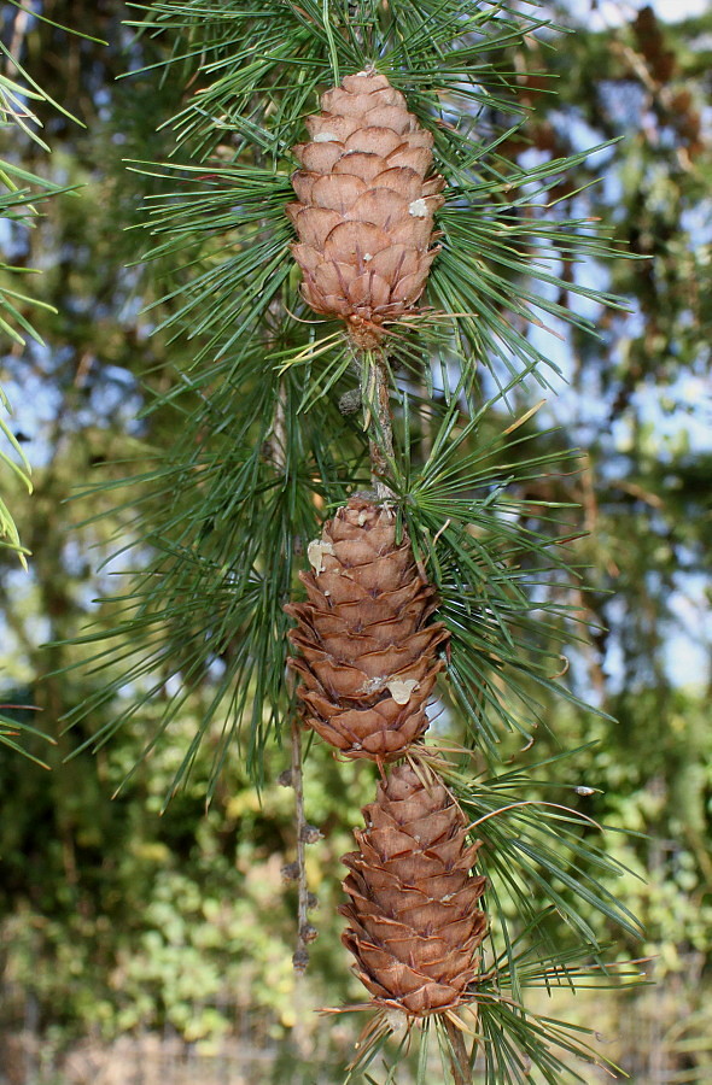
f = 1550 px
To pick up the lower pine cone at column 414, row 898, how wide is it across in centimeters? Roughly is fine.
2 centimetres
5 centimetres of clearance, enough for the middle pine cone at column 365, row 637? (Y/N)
Y
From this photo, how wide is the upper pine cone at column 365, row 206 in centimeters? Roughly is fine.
2 centimetres
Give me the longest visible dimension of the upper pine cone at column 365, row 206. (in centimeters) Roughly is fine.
4 centimetres
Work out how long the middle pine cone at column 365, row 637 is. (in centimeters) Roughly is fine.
4 centimetres
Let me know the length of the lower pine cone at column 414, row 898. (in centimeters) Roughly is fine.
4 centimetres
